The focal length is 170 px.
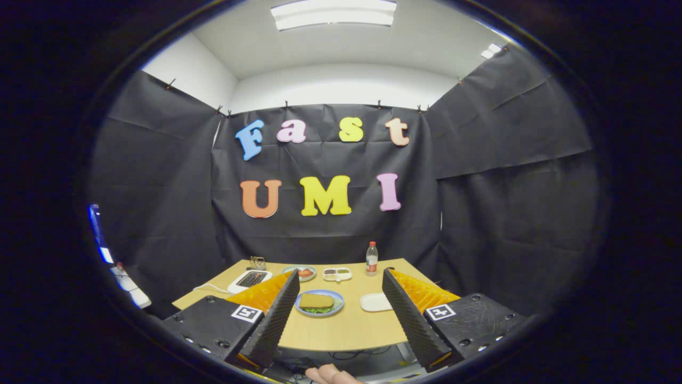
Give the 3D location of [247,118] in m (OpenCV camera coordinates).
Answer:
(-0.854, -0.773, 1.156)

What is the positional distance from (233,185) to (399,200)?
4.116 ft

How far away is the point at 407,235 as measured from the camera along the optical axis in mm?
1207

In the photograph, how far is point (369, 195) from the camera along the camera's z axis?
1.21 metres

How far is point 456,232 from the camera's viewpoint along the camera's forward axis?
3.209ft

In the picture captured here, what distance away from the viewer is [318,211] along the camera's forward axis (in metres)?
1.18

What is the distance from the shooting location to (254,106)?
48.26 inches

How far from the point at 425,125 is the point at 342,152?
77.9 cm

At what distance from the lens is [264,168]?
3.794 ft

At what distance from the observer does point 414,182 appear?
4.012ft

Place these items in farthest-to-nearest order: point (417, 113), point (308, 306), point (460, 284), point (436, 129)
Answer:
point (417, 113) > point (436, 129) > point (460, 284) > point (308, 306)

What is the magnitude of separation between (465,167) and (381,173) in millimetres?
611

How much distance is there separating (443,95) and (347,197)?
1203 mm

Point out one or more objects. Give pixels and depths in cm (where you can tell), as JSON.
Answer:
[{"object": "table", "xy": [341, 330]}, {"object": "white divided dish", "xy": [337, 274], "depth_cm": 84.9}, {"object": "bottle", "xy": [372, 259], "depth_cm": 82.2}, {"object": "white tray", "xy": [375, 302], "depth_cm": 54.5}, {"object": "blue plate", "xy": [319, 311], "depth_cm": 46.3}]

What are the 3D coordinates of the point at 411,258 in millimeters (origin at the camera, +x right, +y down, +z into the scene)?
(511, 558, 1185)

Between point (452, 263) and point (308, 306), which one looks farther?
point (452, 263)

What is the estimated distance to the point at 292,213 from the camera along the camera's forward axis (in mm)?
1158
